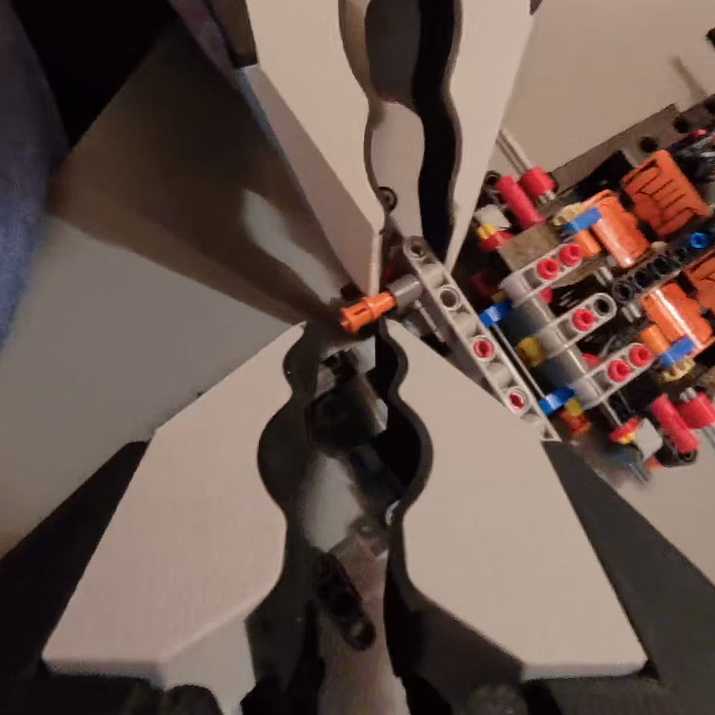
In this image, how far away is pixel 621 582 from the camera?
0.072 meters

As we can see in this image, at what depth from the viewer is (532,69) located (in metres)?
0.219

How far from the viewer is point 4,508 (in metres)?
0.142

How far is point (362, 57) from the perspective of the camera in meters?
0.207

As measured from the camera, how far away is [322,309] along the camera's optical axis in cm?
17.6

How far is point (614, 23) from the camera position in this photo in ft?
0.769

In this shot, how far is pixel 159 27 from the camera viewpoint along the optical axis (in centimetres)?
19.5

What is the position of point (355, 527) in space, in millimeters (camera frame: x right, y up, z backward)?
(-1, -47, -159)

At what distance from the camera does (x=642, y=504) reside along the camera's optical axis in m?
0.185

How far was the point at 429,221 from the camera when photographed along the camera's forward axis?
0.516 ft
